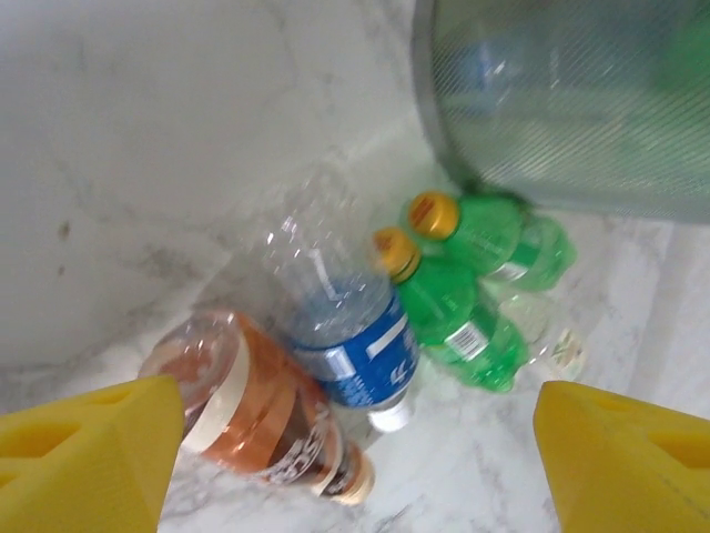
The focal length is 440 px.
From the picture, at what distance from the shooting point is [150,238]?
201 millimetres

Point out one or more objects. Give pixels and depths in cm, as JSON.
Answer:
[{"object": "orange bottle", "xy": [255, 405], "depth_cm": 17.3}, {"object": "blue-labelled bottle", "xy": [346, 328], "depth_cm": 20.9}]

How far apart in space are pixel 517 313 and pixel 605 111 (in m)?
0.183

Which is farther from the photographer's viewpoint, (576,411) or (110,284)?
(110,284)

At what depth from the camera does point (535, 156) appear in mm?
256

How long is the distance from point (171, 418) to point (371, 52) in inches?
9.63

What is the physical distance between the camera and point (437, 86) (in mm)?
279

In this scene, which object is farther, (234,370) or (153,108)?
(153,108)

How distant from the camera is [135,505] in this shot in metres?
0.078

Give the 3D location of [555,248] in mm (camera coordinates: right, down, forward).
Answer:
(152, -12, 325)

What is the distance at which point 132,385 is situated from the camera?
0.281ft

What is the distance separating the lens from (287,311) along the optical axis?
0.718ft

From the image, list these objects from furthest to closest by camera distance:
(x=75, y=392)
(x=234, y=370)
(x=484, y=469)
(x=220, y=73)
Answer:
(x=484, y=469), (x=220, y=73), (x=75, y=392), (x=234, y=370)

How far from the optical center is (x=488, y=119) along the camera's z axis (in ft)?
0.862

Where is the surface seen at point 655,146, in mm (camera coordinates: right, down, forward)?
(142, -56, 203)

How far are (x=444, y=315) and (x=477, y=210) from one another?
7.5 centimetres

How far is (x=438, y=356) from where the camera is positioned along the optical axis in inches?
11.24

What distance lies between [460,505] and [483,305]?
0.234 meters
